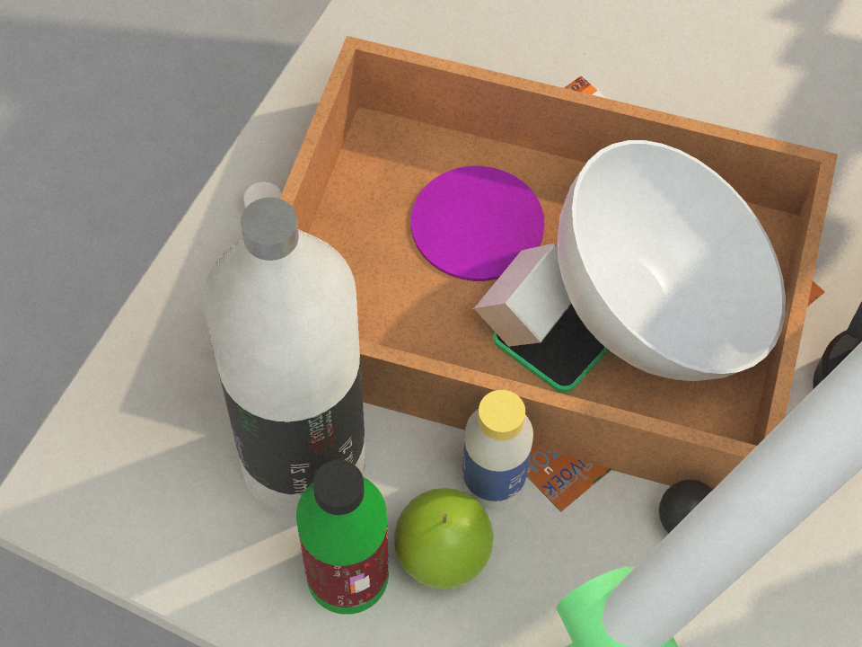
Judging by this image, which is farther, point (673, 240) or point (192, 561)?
point (673, 240)

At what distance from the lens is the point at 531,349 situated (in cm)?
111.2

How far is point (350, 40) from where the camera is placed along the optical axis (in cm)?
116.7

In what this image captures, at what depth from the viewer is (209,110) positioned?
2164 millimetres

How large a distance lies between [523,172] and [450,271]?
11.0 cm

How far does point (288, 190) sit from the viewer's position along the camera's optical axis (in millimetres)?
1100

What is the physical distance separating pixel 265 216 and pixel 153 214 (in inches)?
51.41

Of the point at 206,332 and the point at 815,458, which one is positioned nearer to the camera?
the point at 815,458

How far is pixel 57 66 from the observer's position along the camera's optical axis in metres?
2.198

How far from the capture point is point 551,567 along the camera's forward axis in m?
1.043

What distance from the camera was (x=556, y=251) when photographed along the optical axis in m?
1.084

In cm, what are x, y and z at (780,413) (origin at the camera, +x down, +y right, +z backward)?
(6.0, 23.4, -101.8)

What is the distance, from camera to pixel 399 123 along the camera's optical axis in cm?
121.8

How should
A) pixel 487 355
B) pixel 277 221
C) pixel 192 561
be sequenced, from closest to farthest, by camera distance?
pixel 277 221 → pixel 192 561 → pixel 487 355

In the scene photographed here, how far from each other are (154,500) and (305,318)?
28.1 centimetres

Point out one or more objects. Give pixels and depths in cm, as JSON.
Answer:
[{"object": "bowl", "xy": [669, 264], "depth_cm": 113.4}]

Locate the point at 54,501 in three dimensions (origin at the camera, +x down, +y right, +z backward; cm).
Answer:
(12.4, -26.3, -106.1)

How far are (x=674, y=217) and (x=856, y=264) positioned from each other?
0.496 feet
